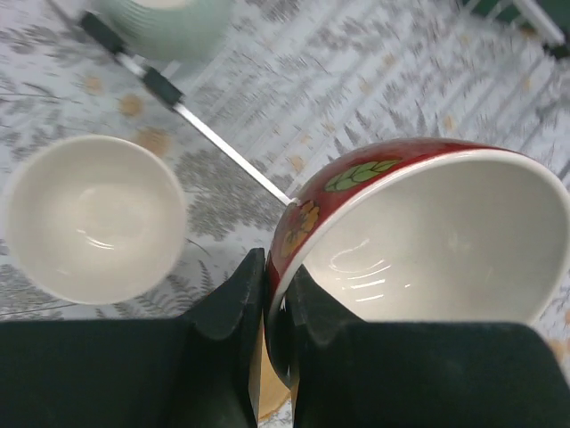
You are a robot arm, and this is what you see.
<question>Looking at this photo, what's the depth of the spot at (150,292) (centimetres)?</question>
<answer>33.3 centimetres</answer>
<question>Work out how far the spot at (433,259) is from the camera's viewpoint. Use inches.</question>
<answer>7.0 inches</answer>
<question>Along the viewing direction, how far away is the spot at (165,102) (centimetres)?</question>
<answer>25.0 centimetres</answer>
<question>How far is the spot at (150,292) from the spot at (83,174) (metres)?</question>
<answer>0.129 metres</answer>
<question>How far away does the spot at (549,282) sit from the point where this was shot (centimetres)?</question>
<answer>13.7 centimetres</answer>
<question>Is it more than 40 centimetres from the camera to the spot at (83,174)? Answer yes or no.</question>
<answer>no</answer>
